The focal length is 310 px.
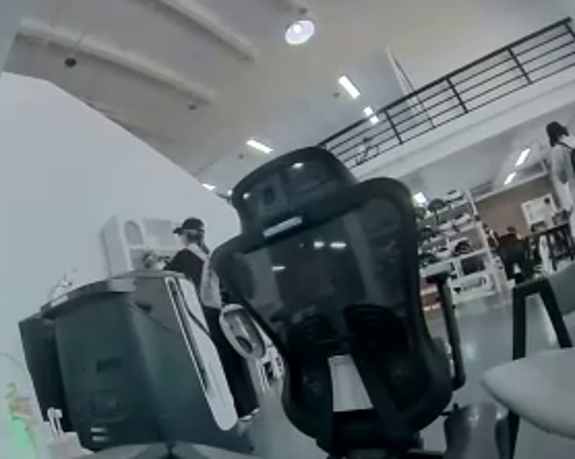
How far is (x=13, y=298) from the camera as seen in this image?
970 millimetres

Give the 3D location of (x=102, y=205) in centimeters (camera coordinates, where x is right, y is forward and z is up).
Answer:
(-162.1, 249.2, 27.2)

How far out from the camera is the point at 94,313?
3.282ft

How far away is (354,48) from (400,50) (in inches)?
31.16

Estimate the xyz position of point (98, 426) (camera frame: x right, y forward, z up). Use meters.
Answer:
(-0.675, 0.868, -0.742)

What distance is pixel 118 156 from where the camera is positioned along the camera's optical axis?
9.638 ft

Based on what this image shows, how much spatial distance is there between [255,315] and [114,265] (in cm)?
194.0

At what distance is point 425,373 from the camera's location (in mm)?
760

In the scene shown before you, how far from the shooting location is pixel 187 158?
284.10 inches

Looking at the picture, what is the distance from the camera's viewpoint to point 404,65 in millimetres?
5609

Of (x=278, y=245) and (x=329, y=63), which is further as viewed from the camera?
(x=329, y=63)

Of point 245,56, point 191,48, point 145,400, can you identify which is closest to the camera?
point 145,400

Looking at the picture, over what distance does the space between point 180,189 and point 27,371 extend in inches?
114.80

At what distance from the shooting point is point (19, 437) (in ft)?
2.12

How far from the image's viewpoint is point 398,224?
27.37 inches

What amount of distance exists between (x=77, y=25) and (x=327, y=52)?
4263mm

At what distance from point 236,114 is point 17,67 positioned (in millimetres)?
4281

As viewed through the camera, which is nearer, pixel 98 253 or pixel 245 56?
pixel 98 253

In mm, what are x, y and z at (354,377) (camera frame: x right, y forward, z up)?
(184, 752, -357)

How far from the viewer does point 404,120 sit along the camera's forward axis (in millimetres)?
5537

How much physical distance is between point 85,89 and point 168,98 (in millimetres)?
1718

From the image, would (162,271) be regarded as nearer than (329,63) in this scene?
Yes

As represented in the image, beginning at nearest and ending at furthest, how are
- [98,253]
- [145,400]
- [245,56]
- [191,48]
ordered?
[145,400]
[98,253]
[191,48]
[245,56]
